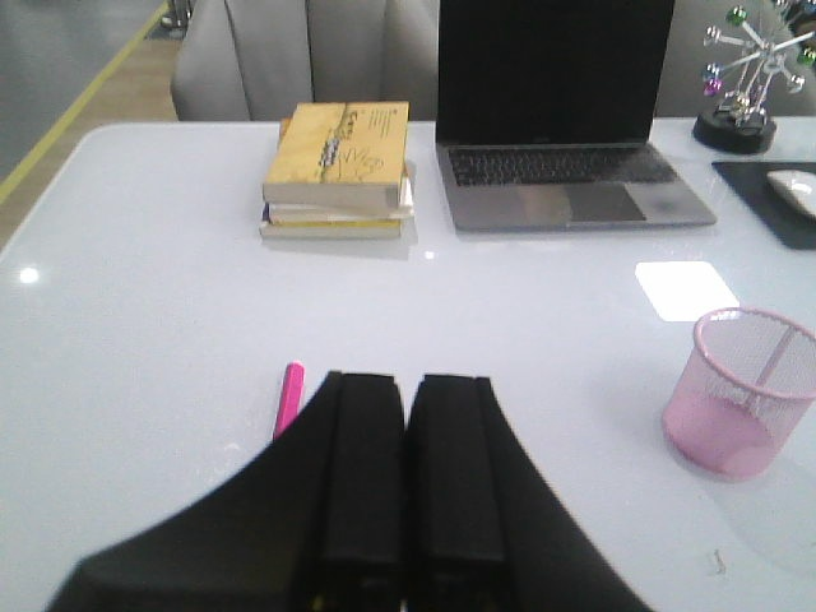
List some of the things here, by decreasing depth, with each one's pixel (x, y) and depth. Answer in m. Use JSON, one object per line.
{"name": "gray chair", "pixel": [239, 60], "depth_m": 1.089}
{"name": "colorful ball desk ornament", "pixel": [740, 121], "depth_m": 0.876}
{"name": "laptop", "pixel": [546, 107], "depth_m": 0.840}
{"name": "black mouse pad", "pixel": [749, 180], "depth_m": 0.808}
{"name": "yellow book", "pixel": [346, 156], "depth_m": 0.694}
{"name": "yellow book", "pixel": [361, 228], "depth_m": 0.678}
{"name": "pink marker", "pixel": [290, 400], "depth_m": 0.486}
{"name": "pink mesh cup", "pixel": [749, 378], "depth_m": 0.475}

